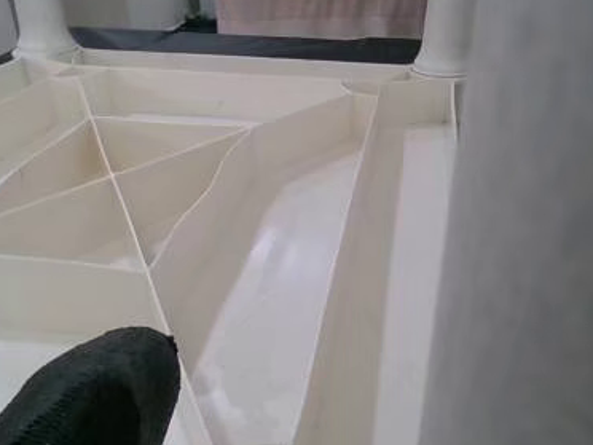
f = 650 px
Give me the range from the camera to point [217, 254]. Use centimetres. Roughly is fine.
29 cm
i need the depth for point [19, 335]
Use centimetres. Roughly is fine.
25 cm
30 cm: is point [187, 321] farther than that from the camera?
nope
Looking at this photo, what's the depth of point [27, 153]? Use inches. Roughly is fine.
16 in
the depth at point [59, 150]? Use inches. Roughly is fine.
15 in
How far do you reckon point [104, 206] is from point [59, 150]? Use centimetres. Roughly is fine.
8 cm
